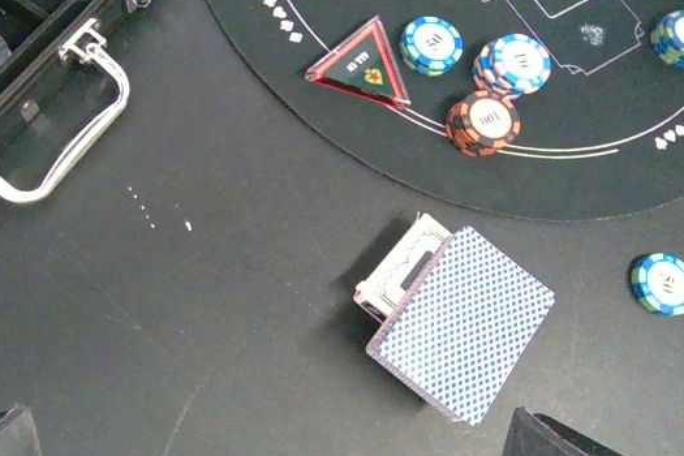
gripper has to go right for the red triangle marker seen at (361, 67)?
yes
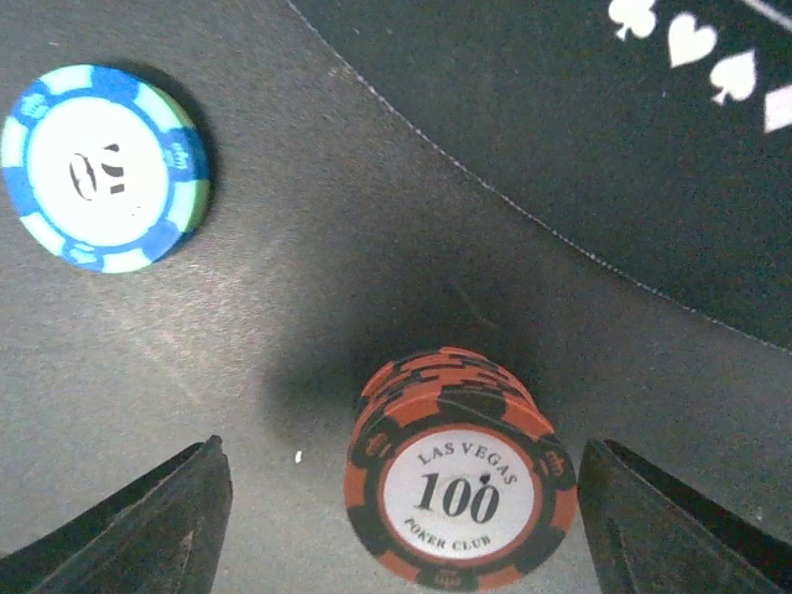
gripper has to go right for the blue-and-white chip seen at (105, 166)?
no
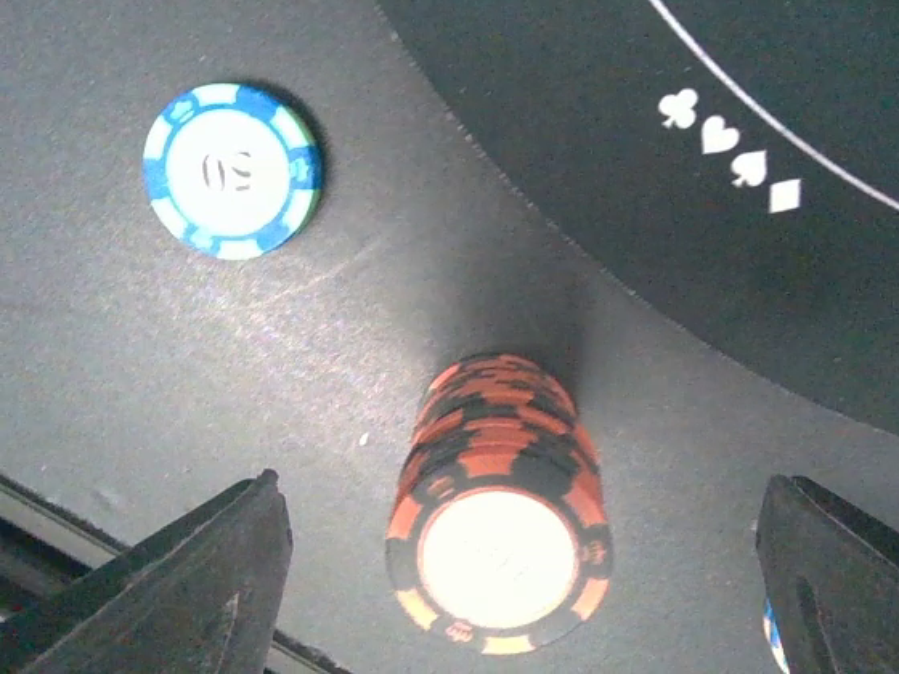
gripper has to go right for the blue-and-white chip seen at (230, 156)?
no
